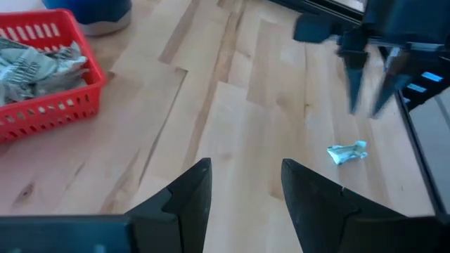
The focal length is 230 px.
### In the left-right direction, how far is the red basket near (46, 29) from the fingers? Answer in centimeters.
Something like 20.0 cm to the left.

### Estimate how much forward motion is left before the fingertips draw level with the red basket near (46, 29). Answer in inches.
6.3 in from the fingertips.

